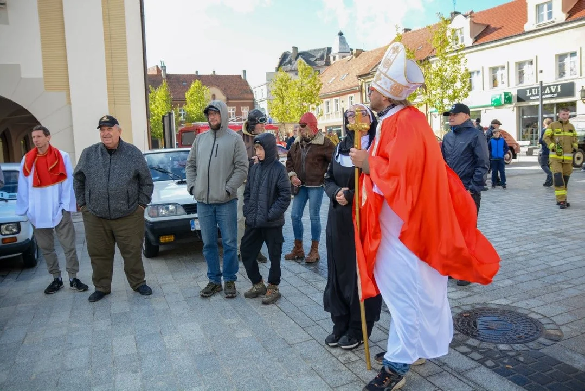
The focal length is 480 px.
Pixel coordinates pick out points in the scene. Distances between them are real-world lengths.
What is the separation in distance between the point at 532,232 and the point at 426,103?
874 inches

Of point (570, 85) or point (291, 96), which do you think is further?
point (291, 96)

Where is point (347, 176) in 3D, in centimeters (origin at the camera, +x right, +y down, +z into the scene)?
(43, -15, 381)

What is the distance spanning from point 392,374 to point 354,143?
162cm

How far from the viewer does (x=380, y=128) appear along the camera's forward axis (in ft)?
10.8

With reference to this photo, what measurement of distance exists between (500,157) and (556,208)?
4.32 m

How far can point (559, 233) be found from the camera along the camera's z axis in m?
7.75

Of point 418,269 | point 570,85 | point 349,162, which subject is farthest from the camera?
point 570,85

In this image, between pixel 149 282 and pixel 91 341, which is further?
pixel 149 282

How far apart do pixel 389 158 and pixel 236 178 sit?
8.43 feet

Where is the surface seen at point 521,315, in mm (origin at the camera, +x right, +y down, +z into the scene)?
(2106, 1101, 4449)

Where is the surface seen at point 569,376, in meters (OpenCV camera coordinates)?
(1.90, 1.24, 3.32)

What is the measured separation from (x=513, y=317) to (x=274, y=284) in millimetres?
2347

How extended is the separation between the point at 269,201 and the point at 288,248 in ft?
9.24

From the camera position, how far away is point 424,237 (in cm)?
306

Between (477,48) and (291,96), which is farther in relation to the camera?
(291,96)

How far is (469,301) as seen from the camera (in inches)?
193

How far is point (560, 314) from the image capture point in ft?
14.5

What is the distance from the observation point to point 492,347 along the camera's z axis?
3.84m

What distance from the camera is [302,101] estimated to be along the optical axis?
47.8 m

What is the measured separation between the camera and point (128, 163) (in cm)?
537

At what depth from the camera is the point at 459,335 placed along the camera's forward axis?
4.09 m

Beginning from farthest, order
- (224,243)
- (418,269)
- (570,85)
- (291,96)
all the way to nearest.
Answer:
(291,96)
(570,85)
(224,243)
(418,269)
